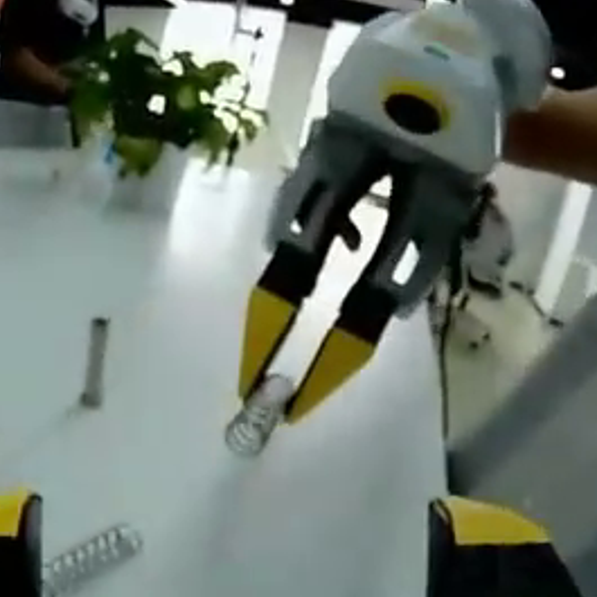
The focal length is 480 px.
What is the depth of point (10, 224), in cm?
60.0
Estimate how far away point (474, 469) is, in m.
0.30
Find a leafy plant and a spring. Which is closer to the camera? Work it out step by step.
Leafy plant: pixel (154, 102), depth ≈ 76.6 cm
Spring: pixel (248, 431), depth ≈ 19.4 cm
Compare the depths: 19.4 < 76.6
Closer: spring
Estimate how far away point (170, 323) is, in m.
0.43
